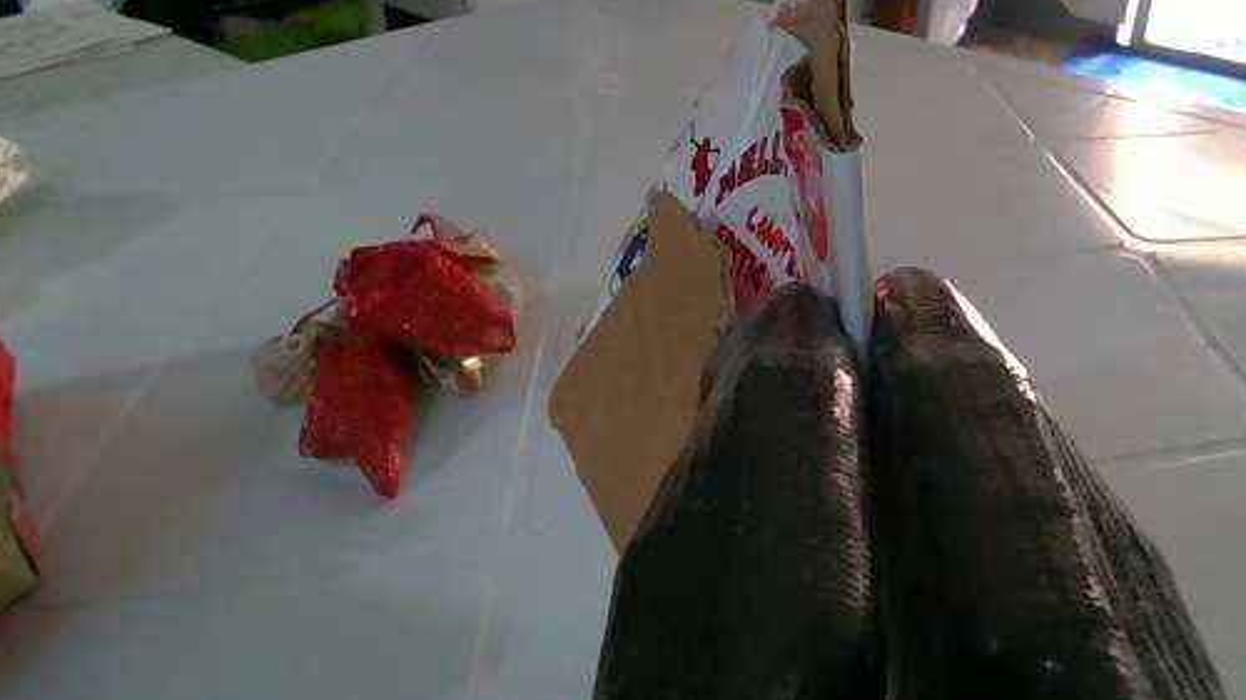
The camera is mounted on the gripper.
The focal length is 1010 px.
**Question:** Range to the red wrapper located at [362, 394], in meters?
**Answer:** 0.262

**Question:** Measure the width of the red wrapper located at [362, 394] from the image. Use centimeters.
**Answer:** 2.6

